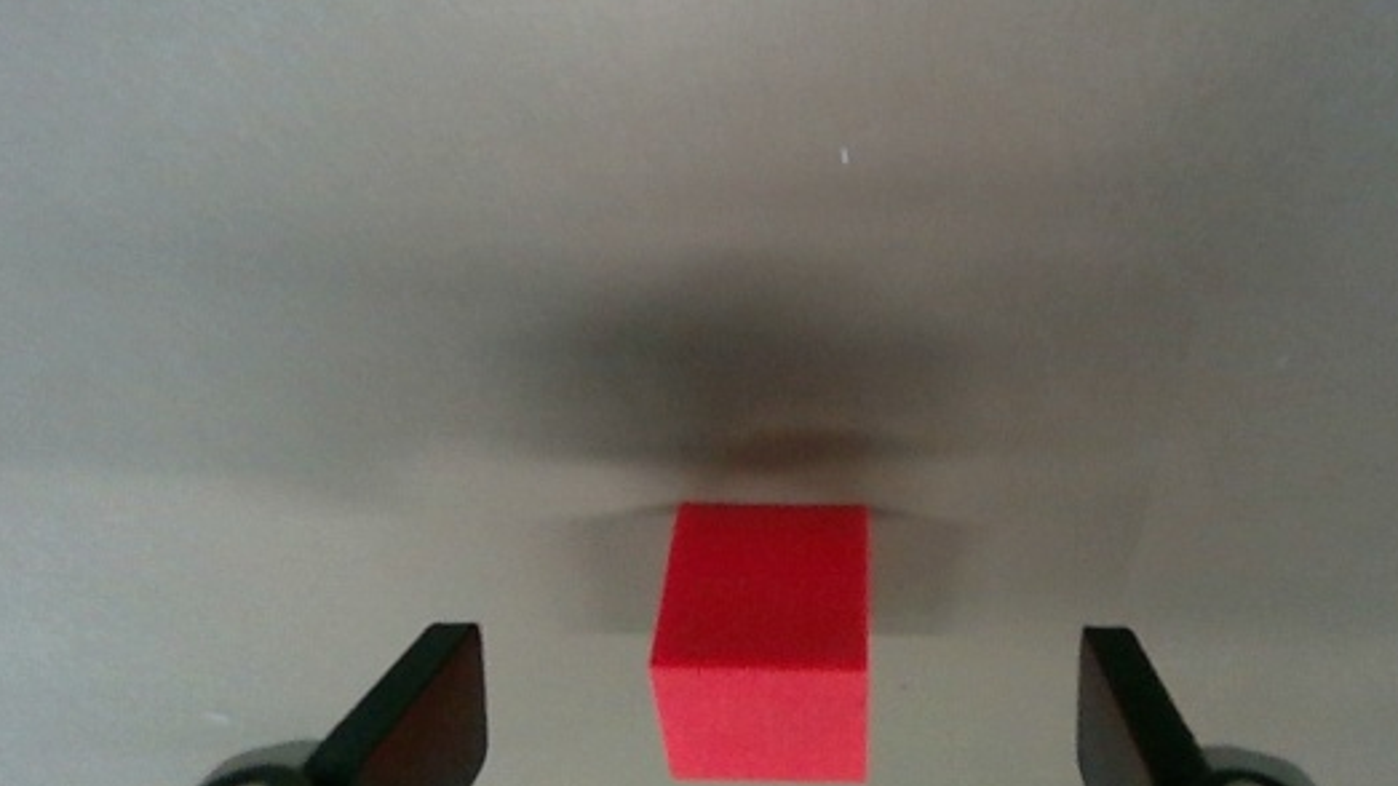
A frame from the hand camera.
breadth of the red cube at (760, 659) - 1.4 in
